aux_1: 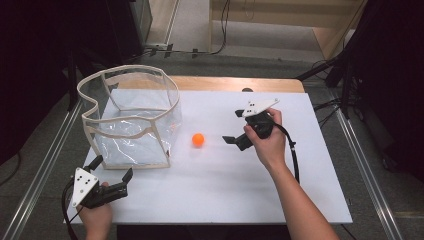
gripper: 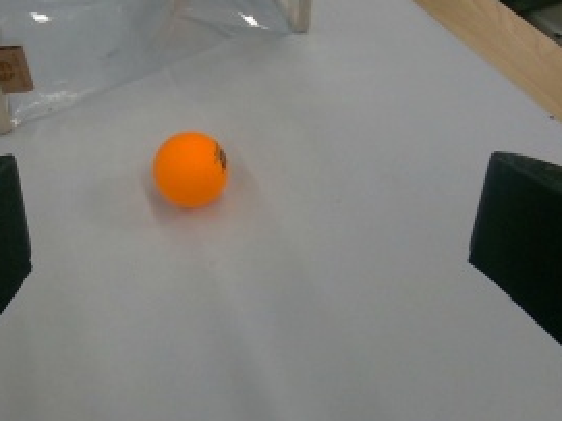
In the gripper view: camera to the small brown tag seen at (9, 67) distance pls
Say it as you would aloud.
twenty-five centimetres

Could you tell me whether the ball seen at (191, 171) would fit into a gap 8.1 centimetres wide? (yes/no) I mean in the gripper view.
yes

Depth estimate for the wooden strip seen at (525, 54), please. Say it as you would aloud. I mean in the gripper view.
thirty-six centimetres

